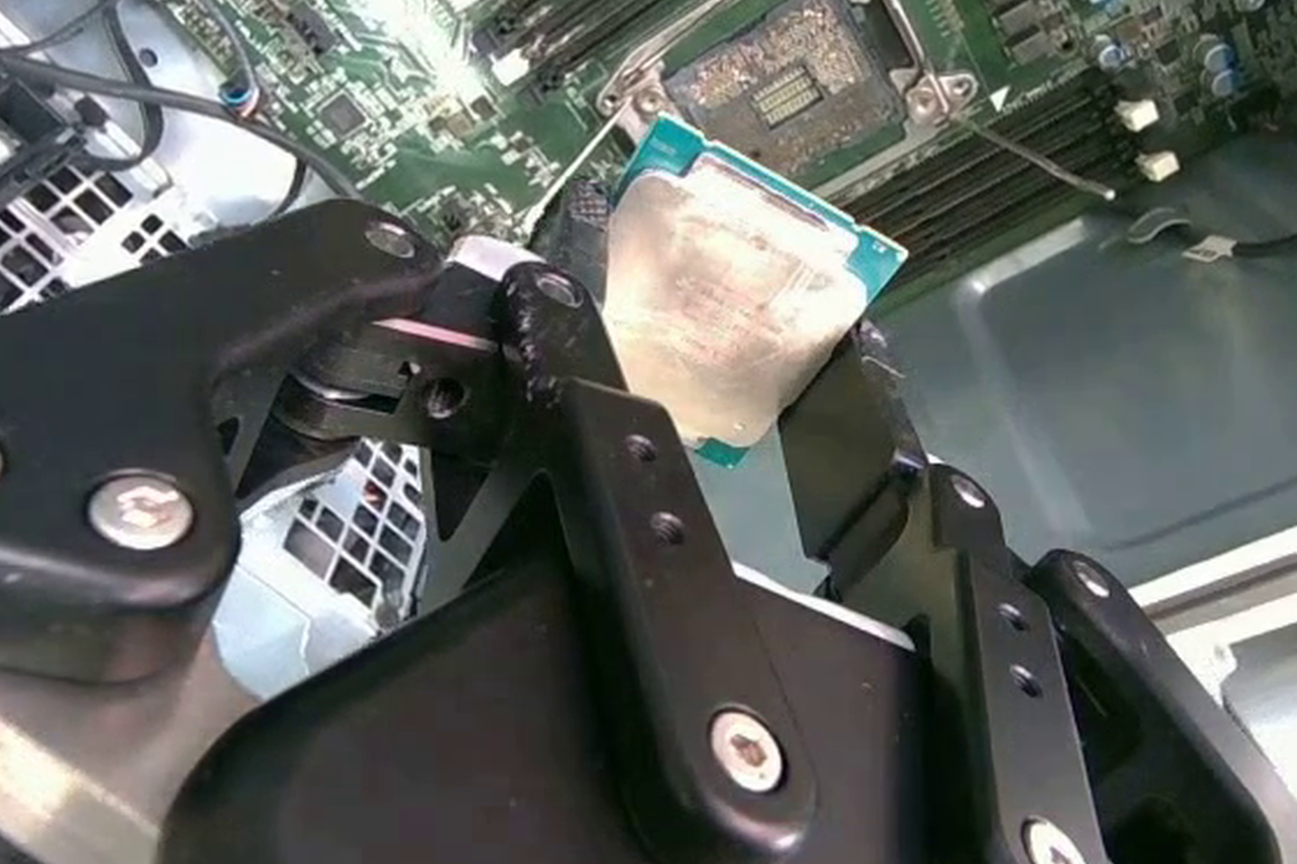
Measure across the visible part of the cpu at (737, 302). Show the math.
Real span ≈ 4.2 cm
Opposite edges: (612, 208), (820, 364)
Span in pixels = sqrt((820 - 612)^2 + (364 - 208)^2) = 260 px
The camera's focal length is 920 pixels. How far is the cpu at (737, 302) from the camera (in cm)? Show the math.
Distance = focal length * real span / span in pixels = 920 * 4.2 / 260 = 14.9 cm
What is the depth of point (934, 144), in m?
0.294
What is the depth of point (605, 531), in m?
0.075
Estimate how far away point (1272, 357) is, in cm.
23.3
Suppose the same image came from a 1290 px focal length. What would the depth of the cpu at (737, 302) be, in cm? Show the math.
Distance = focal length * real span / span in pixels = 1290 * 4.2 / 260 = 20.8 cm
